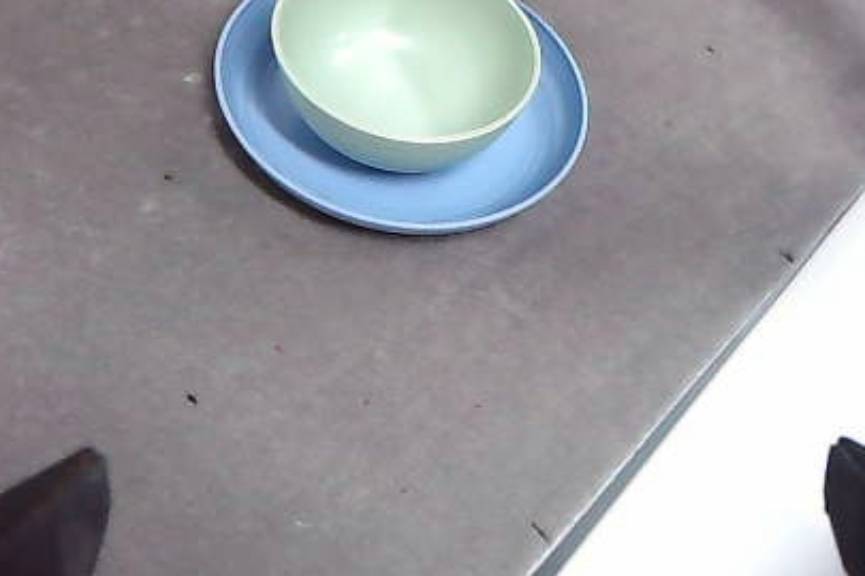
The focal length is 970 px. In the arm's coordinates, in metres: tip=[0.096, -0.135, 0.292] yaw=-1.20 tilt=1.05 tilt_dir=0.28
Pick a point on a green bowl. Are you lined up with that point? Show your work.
Green bowl: pixel (409, 60)
Going straight down, the gripper lands: below the image
Error right in the image ≈ 0.003 m
Error up in the image ≈ 0.368 m
Image right, in the arm's axes = (cos(yaw), sin(yaw)) = (cos(-1.20), sin(-1.20)) = (0.362, -0.932)
Image up, in the arm's axes = (-sin(yaw), cos(yaw)) = (0.932, 0.362)
Move = error right × image right + error up × image up = 0.003 × (0.362, -0.932) + 0.368 × (0.932, 0.362) = (0.344, 0.130) m
New position = tip + move = (0.096, -0.135) + (0.344, 0.130) = (0.440, -0.005) m
Length of the move = √(0.344² + 0.130²) = 0.368 m
Lined up (within 0.02 m)? 0.368 ≥ 0.02, so no
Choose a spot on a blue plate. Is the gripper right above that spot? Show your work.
Blue plate: pixel (494, 184)
Going straight down, the gripper lands: below the image
Error right in the image ≈ 0.053 m
Error up in the image ≈ 0.290 m
Image right, in the arm's axes = (cos(yaw), sin(yaw)) = (cos(-1.20), sin(-1.20)) = (0.362, -0.932)
Image up, in the arm's axes = (-sin(yaw), cos(yaw)) = (0.932, 0.362)
Move = error right × image right + error up × image up = 0.053 × (0.362, -0.932) + 0.290 × (0.932, 0.362) = (0.289, 0.056) m
New position = tip + move = (0.096, -0.135) + (0.289, 0.056) = (0.385, -0.079) m
Length of the move = √(0.289² + 0.056²) = 0.294 m
Lined up (within 0.02 m)? 0.294 ≥ 0.02, so no
